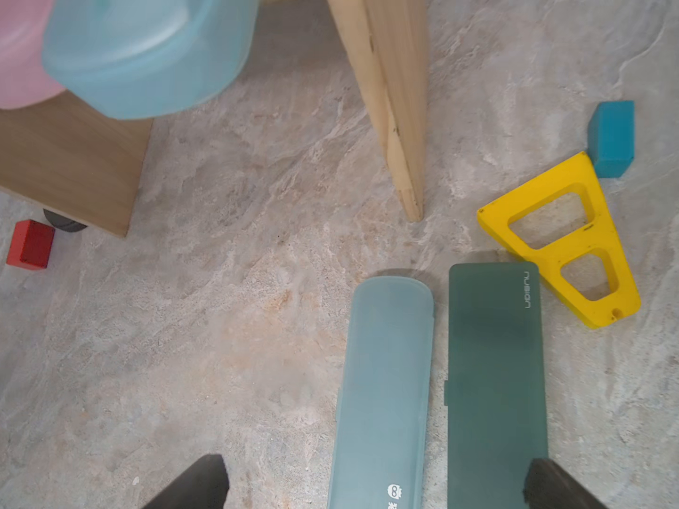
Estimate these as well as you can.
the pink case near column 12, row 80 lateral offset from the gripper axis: 14.2 cm to the left.
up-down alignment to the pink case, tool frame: 10.1 cm up.
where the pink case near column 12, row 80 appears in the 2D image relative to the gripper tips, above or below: Above.
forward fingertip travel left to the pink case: 8.1 cm.
